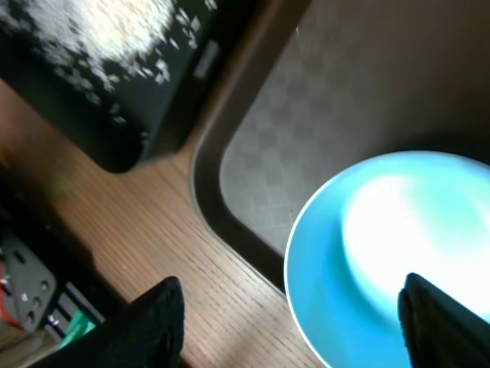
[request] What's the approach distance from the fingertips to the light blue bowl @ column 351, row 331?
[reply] 57 millimeters.
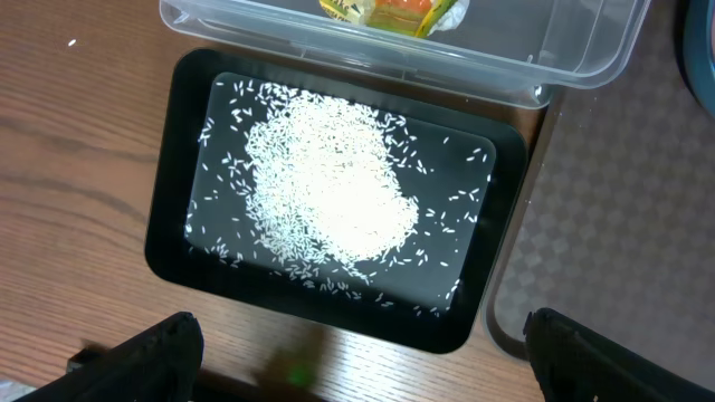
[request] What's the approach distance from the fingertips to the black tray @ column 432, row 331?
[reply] 163 millimeters.
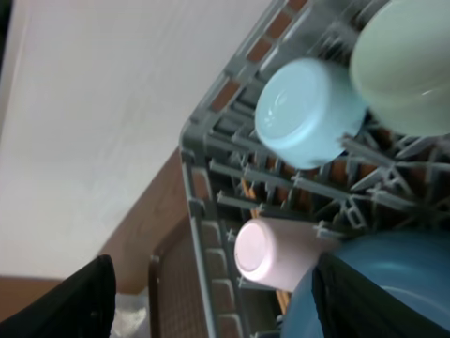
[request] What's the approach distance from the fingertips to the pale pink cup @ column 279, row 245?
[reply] 138 millimeters.
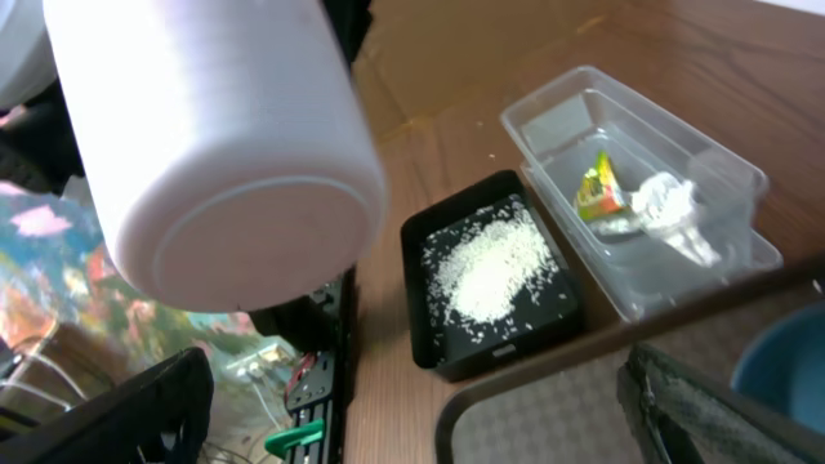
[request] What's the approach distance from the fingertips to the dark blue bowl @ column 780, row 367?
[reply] 148 millimeters.
